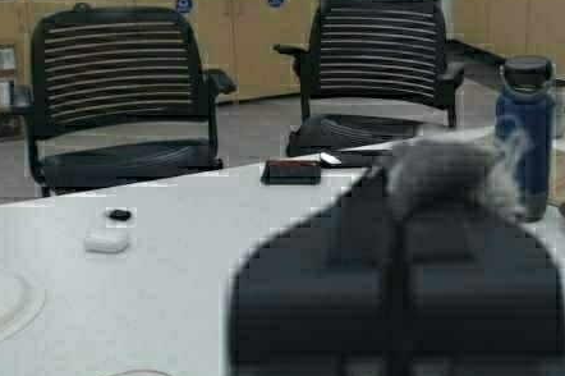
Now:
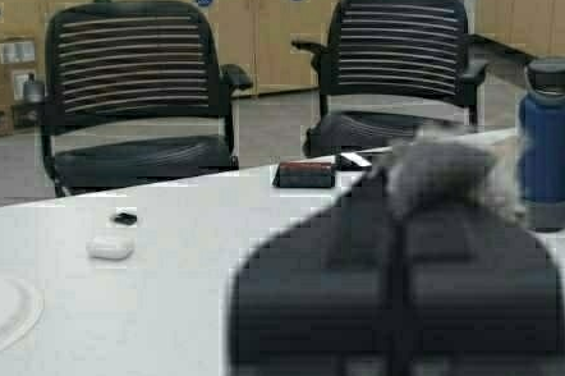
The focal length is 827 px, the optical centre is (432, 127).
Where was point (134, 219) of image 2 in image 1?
[128, 215]
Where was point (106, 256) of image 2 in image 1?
[103, 249]
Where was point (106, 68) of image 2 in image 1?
[90, 73]
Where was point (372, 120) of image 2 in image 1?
[352, 122]
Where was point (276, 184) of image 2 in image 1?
[265, 181]
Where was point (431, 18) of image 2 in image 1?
[410, 22]
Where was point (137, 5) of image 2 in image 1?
[117, 12]
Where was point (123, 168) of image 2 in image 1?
[109, 171]
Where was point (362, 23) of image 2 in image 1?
[342, 28]
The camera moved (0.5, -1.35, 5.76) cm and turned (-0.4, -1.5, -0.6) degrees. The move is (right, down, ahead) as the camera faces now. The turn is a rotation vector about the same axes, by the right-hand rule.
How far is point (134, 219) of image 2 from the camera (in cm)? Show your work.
In image 1: (128, 215)
Lens distortion: small
Without the rotation = (128, 215) rotated by (0.4, 1.5, 0.6) degrees = (152, 205)
Disparity in x = 152 - 134 = 18 px
Pixels from centre = 152 - 432 = -280 px
Depth = (focal length · move right - pixels from centre · move ahead) / disparity = (827 · 0.5 - (-280) · 5.76) / 18 = (413.5 - (-1612.8)) / 18 = 2026.3 / 18 = 112.6 cm
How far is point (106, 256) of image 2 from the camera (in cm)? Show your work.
In image 1: (103, 249)
Lens distortion: small
Without the rotation = (103, 249) rotated by (0.4, 1.5, 0.6) degrees = (127, 239)
Disparity in x = 127 - 106 = 21 px
Pixels from centre = 127 - 432 = -305 px
Depth = (focal length · move right - pixels from centre · move ahead) / disparity = (827 · 0.5 - (-305) · 5.76) / 21 = (413.5 - (-1756.8)) / 21 = 2170.3 / 21 = 103.3 cm
